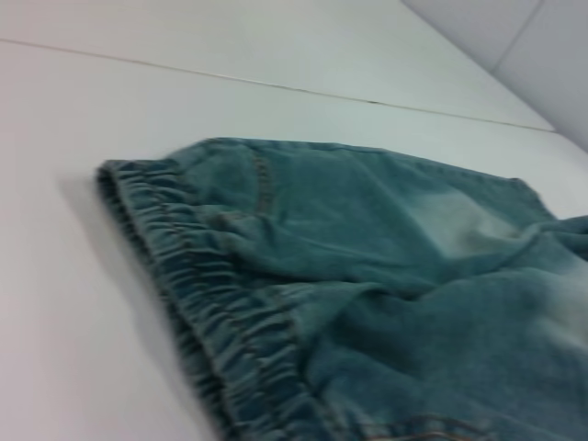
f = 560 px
Question: How far off is the surface at [192, 193] from whoever took this picture? Round it.
Answer: 0.30 metres.

Question: In terms of depth, which comes first from the camera: the surface at [196, 405] or the surface at [230, 162]?
Answer: The surface at [196, 405].

Question: the surface at [287, 415] or the surface at [545, 252] nearer to camera
Answer: The surface at [287, 415].

Question: I'm checking: the surface at [402, 16] further than 0.5 metres from the camera? Reply YES or NO.
Answer: YES.

Question: If I'm looking through this camera, how far away is the surface at [489, 50]? Round it.
Answer: 1.04 metres.

Question: How far are the surface at [287, 415] and the surface at [489, 50] from each other? Round it.
Answer: 0.98 metres.

Question: Please give distance of the surface at [545, 252] from the surface at [196, 405]. Round it.
Answer: 0.32 metres.

